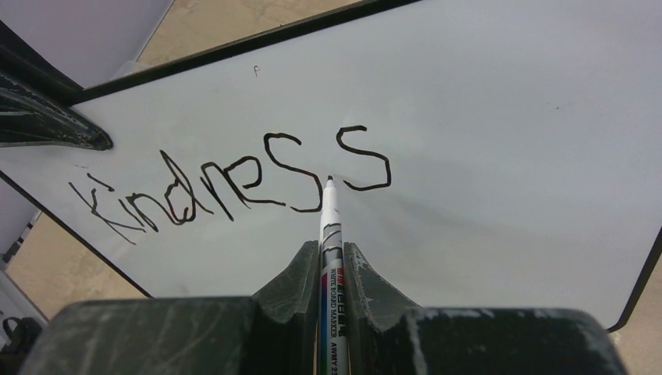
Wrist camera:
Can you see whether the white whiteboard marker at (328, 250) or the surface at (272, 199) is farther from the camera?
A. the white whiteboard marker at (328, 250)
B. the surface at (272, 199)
B
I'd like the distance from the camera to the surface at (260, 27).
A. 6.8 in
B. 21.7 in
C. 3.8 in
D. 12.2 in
B
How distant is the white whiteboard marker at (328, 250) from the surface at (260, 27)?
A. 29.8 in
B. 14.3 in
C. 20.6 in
C
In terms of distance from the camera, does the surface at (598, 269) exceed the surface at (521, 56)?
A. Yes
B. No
A
